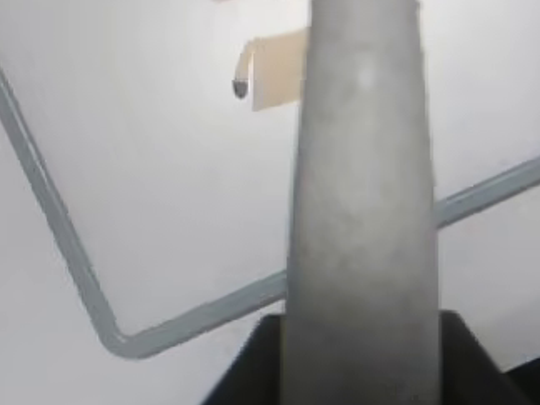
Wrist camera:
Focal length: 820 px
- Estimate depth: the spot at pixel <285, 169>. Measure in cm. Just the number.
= 29.2
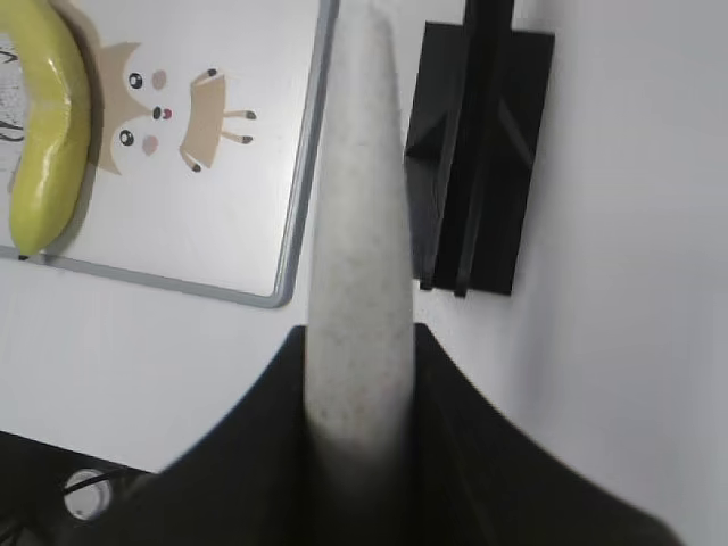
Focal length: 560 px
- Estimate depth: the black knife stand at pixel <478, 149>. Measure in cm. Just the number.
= 22.3
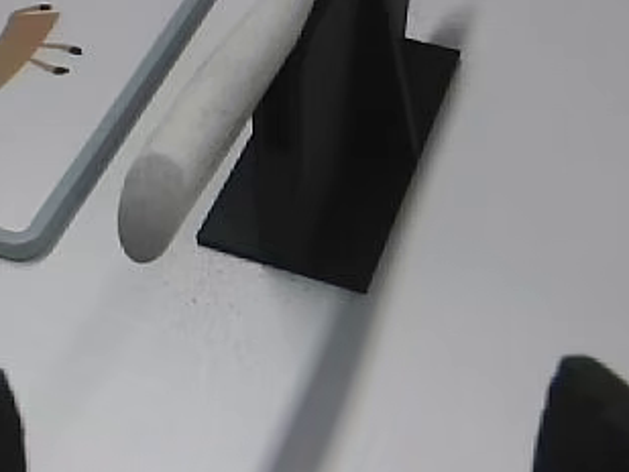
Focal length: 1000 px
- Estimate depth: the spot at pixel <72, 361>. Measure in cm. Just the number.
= 39.5
